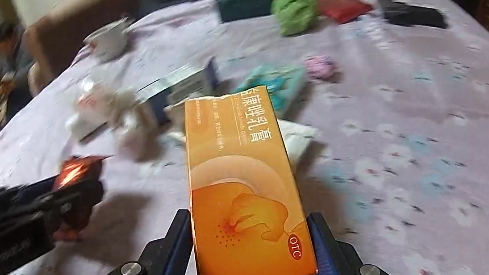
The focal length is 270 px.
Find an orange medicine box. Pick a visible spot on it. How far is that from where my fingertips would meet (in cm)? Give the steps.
Where the fingertips would meet: pixel (250, 221), depth ≈ 12.9 cm
Orange medicine box: pixel (251, 235), depth ≈ 10.3 cm
Ahead = object depth − fingertip depth = 10.3 − 12.9 = -2.6 cm
Right of the fingertips ≈ 0.0 cm
Down from the fingertips ≈ -0.2 cm
Total distance = √(ahead² + right² + down²) = √((-2.6)² + 0.0² + (-0.2)²) = 2.6 cm
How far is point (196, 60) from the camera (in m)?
0.381
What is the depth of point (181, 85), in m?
0.262
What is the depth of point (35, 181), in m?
0.244
